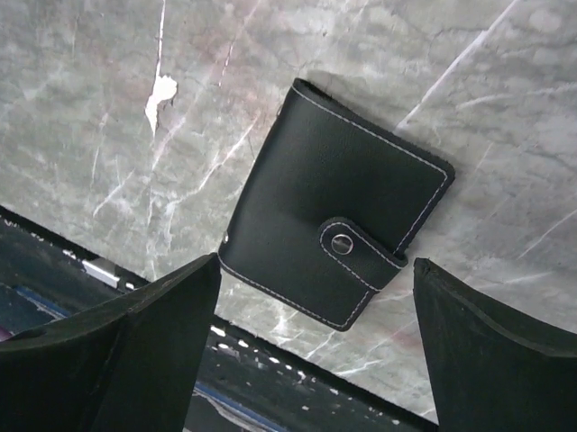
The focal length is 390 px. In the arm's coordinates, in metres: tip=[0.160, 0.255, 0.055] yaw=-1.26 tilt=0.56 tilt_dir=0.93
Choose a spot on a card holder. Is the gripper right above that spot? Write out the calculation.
Card holder: at (344, 189)
Spot straight below the gripper: (338, 231)
Error right in the image ~ 0.002 m
Error up in the image ~ 0.019 m
Image right, in the arm's axes = (cos(yaw), sin(yaw)) = (cos(-1.26), sin(-1.26)) = (0.306, -0.952)
Image up, in the arm's axes = (-sin(yaw), cos(yaw)) = (0.952, 0.306)
Move = error right * image right + error up * image up = 0.002 * (0.306, -0.952) + 0.019 * (0.952, 0.306) = (0.019, 0.004) m
New position = tip + move = (0.160, 0.255) + (0.019, 0.004) = (0.179, 0.259) m
Length of the move = sqrt(0.019**2 + 0.004**2) = 0.019 m
Lined up (within 0.02 m)? 0.019 < 0.02, so yes
